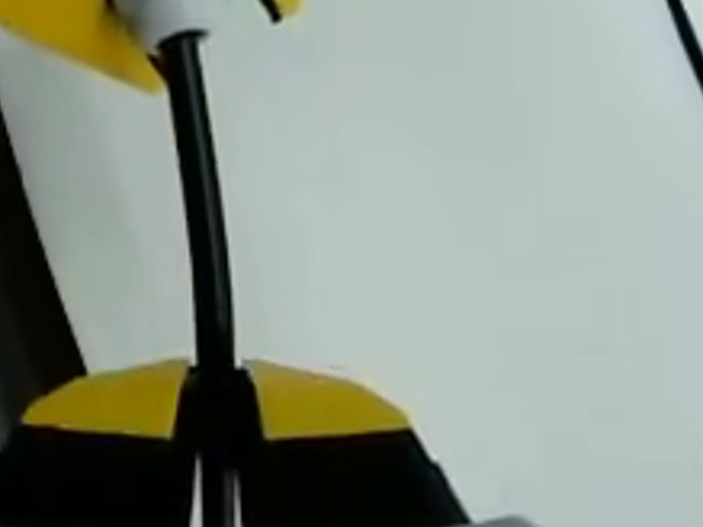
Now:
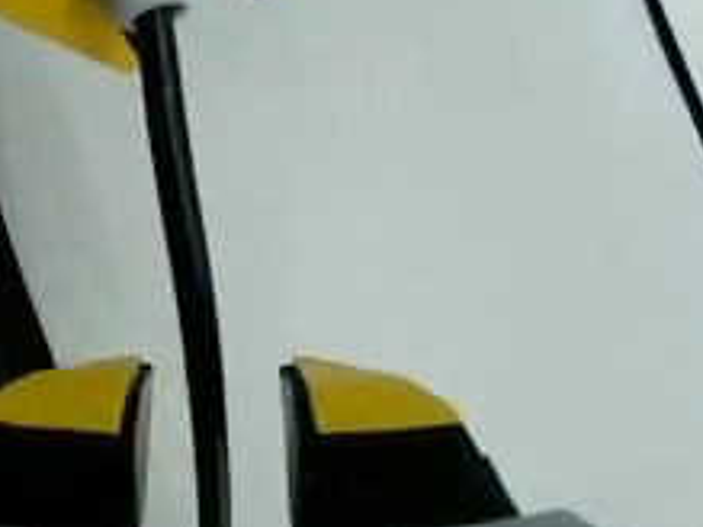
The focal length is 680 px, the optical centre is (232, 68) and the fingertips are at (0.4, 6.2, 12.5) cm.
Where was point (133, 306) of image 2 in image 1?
[161, 312]
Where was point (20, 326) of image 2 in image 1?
[51, 333]
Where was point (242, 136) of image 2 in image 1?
[265, 151]
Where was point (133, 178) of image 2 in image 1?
[161, 192]
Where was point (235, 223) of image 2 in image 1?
[263, 235]
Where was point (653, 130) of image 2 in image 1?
[676, 145]
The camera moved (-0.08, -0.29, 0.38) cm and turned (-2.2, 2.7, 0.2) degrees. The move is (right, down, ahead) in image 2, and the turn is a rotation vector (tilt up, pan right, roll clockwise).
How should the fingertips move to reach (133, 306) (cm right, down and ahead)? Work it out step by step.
Same point in image 1: (161, 312)
Lens distortion: too large to triangulate
Depth ≈ 19.2 cm
Right of the camera ≈ -3.0 cm
Down from the camera ≈ 7.1 cm
From the fingertips = (right, down, depth) - fingertips = (-3.0, 7.1, 19.2) - (0.4, 6.2, 12.5) = (-3.4, 0.9, 6.7) cm
Would closing now pinch that exact spot? no
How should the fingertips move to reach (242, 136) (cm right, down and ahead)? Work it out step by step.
Same point in image 1: (265, 151)
Lens distortion: too large to triangulate
Depth ≈ 22.3 cm
Right of the camera = (x - centre x) · depth / focal length = (242 - 232) · 22.3 / 680 = 0.3 cm
Down from the camera = (y - centre y) · depth / focal length = (136 - 68) · 22.3 / 680 = 2.2 cm
From the fingertips = (right, down, depth) - fingertips = (0.3, 2.2, 22.3) - (0.4, 6.2, 12.5) = (-0.1, -4.0, 9.8) cm
Would closing now pinch that exact spot? no
